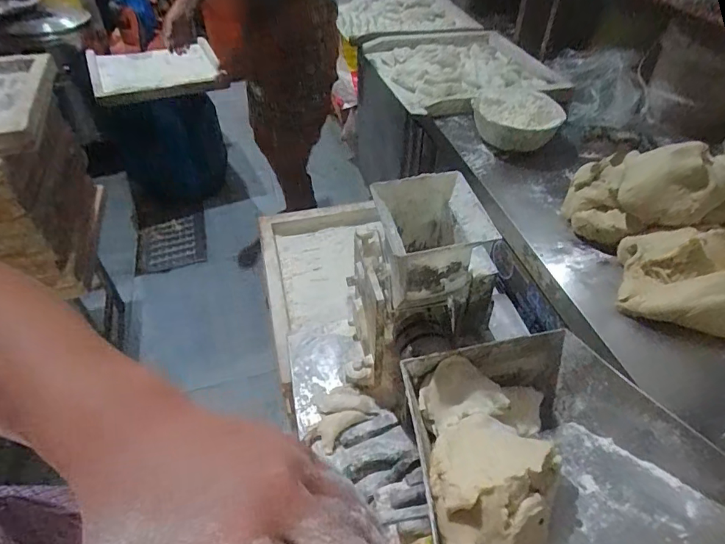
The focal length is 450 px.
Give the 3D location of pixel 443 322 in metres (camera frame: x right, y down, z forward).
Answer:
(0.122, 0.076, 0.667)

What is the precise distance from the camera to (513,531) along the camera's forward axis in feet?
1.026

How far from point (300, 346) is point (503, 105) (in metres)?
0.717

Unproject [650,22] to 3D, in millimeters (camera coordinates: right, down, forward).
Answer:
(675, -583, 1008)

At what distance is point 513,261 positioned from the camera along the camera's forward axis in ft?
2.825

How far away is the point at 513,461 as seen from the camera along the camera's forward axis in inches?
13.71

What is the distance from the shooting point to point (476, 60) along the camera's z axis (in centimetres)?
141.2

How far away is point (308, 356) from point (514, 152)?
0.648m

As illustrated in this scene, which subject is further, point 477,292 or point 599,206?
point 599,206

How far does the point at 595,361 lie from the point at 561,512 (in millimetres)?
163

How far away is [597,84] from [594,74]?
0.098 ft

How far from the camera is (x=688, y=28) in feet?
3.131

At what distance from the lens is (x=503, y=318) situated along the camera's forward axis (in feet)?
2.891

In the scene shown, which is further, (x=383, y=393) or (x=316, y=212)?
(x=316, y=212)

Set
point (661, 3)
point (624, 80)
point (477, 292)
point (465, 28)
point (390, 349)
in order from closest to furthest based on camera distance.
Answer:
point (477, 292) → point (390, 349) → point (661, 3) → point (624, 80) → point (465, 28)

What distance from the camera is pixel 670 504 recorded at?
1.212ft

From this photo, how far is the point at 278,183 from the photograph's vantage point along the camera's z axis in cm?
235.3

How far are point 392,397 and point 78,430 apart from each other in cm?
56.2

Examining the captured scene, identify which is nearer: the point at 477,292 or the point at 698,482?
the point at 698,482

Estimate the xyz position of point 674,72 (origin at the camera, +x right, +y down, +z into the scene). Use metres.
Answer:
(0.750, -0.479, 1.029)

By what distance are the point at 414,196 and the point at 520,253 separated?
35.1 centimetres

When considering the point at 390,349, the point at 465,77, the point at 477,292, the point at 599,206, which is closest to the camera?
the point at 477,292

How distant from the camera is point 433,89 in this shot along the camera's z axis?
130.9 cm
